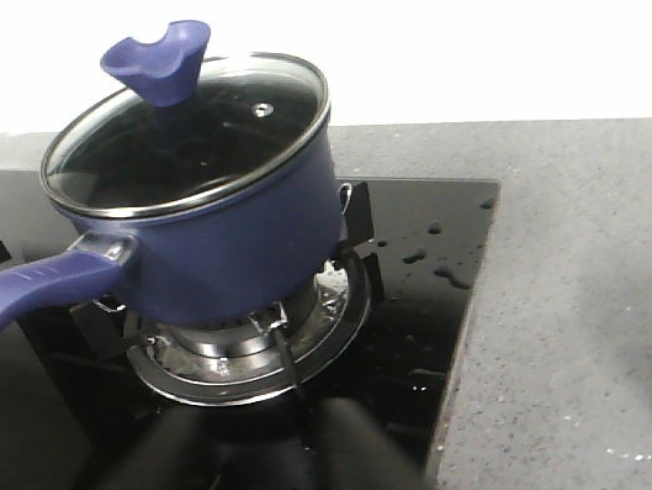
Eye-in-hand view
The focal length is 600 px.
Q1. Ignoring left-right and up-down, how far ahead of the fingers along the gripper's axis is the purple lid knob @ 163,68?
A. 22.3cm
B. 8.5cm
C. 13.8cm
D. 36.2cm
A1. A

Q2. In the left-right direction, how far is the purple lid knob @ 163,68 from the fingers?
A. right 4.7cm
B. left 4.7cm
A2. B

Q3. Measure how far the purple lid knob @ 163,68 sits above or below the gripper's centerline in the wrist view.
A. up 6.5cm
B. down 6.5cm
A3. A

